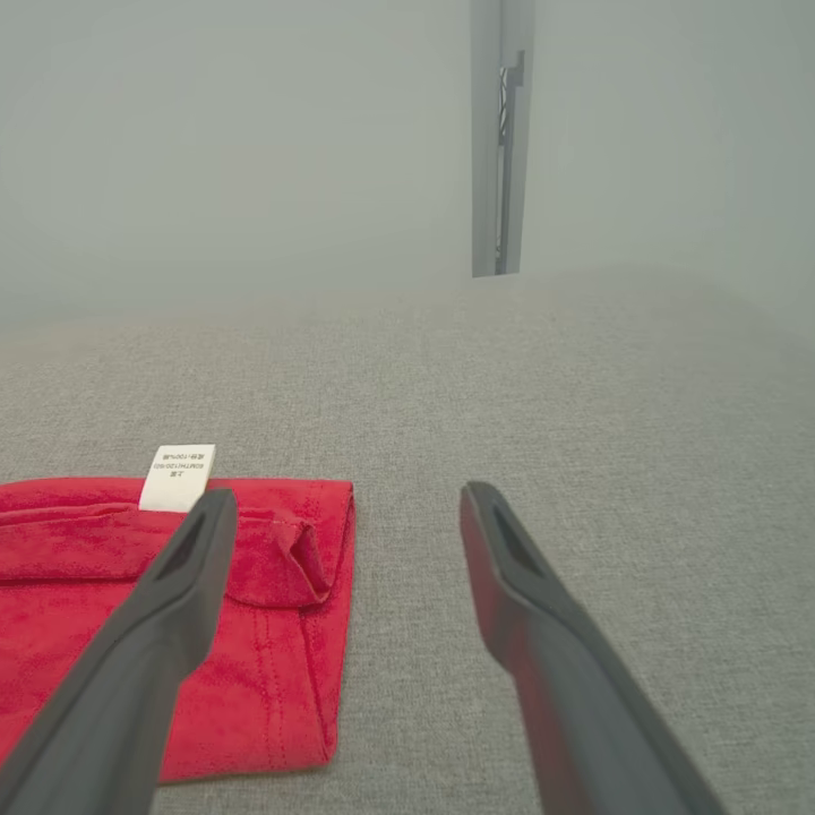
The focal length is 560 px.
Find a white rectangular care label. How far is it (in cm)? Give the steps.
Pixel: (177, 479)
Opposite edges: (167, 510), (186, 445)
Apparent span = √((186 - 167)² + (510 - 445)²) = 68 px
Physical span ≈ 2.9 cm
Distance = focal length · physical span / apparent span = 560 · 2.9 / 68 = 23.9 cm
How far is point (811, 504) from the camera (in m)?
0.233
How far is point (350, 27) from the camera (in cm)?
61.6
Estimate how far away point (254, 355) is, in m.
0.382
